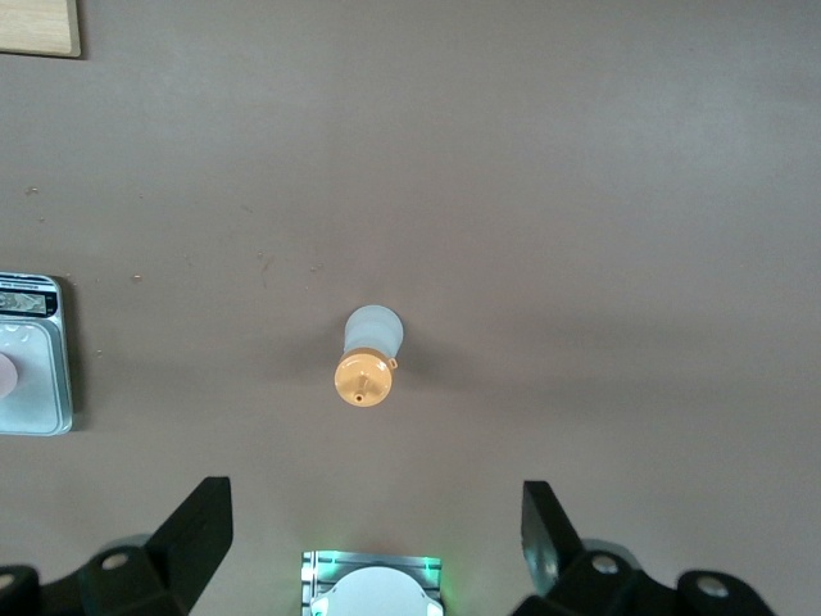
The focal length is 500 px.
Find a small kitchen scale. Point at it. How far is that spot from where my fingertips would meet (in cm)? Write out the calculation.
Where the fingertips would meet: at (381, 491), depth ≈ 16.4 cm
Small kitchen scale: at (35, 390), depth ≈ 58.8 cm
Forward = object depth − fingertip depth = 58.8 − 16.4 = 42.4 cm
Right of the fingertips ≈ -44.2 cm
Down from the fingertips ≈ 3.6 cm
Total distance = √(forward² + right² + down²) = √(42.4² + (-44.2)² + 3.6²) = 61.4 cm
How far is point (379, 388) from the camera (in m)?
0.461
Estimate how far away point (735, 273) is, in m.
0.600
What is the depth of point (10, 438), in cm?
64.4
